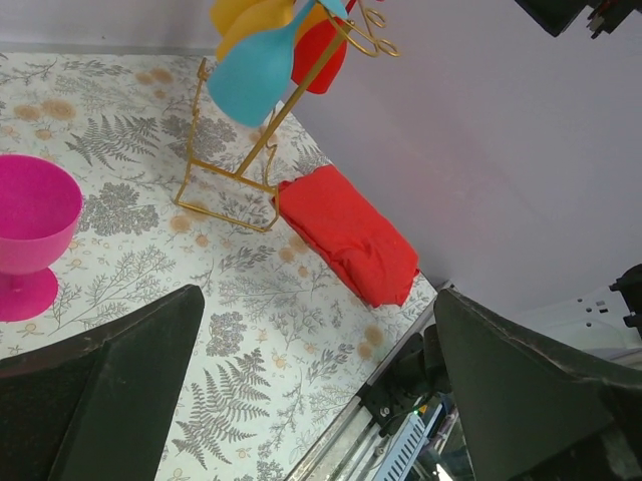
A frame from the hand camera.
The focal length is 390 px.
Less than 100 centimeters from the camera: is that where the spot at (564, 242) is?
Yes

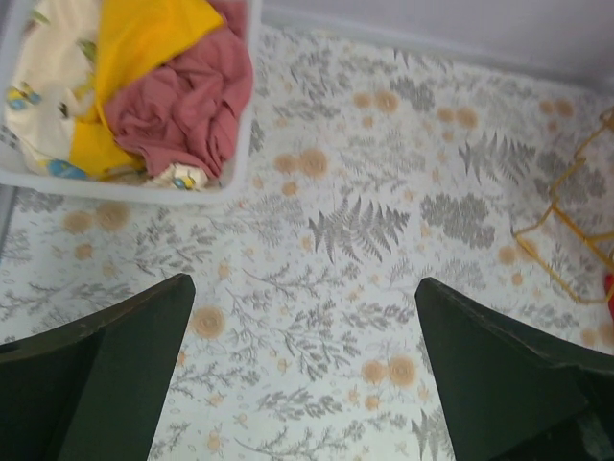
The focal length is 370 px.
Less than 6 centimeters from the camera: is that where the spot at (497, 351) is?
No

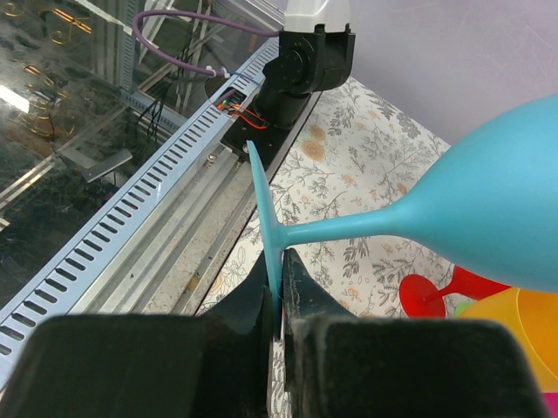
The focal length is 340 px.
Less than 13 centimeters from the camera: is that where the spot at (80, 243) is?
No

